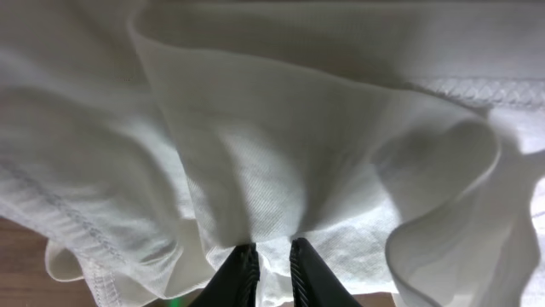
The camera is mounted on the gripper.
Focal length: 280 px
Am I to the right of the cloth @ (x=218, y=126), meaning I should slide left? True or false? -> true
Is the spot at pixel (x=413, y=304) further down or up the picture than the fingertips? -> down
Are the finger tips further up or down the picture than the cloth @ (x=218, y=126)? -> down
